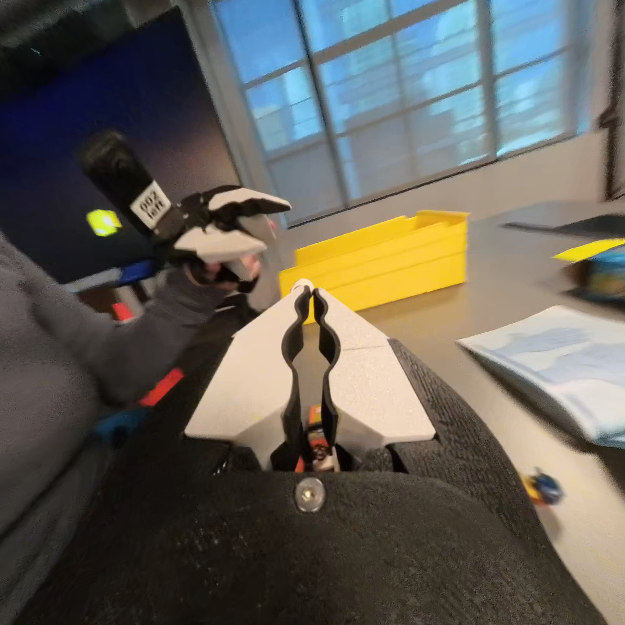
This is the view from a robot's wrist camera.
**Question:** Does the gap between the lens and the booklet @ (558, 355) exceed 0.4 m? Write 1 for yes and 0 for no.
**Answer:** 0

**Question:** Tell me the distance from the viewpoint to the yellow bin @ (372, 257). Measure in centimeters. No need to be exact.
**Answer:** 39

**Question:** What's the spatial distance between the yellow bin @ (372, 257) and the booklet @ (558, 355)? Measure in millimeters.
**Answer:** 243

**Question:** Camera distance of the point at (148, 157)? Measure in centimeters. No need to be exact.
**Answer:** 142

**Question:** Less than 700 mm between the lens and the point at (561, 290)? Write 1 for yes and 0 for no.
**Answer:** 1

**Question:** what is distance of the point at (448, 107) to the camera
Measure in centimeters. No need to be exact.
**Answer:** 250

